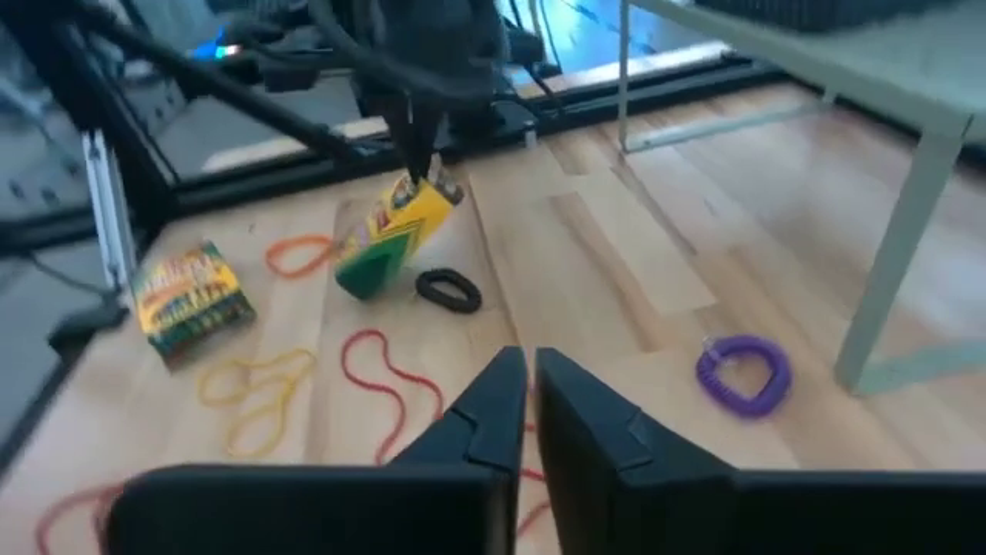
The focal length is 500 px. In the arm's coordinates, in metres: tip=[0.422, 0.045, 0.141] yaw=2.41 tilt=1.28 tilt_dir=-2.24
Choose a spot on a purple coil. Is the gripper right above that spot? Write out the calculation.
Purple coil: at (741, 346)
Where the gripper would land: below the image
Gap right in the image ≈ 0.111 m
Gap up in the image ≈ 0.131 m
Image right, in the arm's axes = (cos(yaw), sin(yaw)) = (cos(2.41), sin(2.41)) = (-0.744, 0.668)
Image up, in the arm's axes = (-sin(yaw), cos(yaw)) = (-0.668, -0.744)
Move = gap right × image right + gap up × image up = 0.111 × (-0.744, 0.668) + 0.131 × (-0.668, -0.744) = (-0.170, -0.023) m
Goal = tip + move = (0.422, 0.045) + (-0.170, -0.023) = (0.252, 0.022) m
Distance to move = √((-0.170)² + (-0.023)²) = 0.172 m
Lined up (within 0.02 m)? 0.172 ≥ 0.02, so no
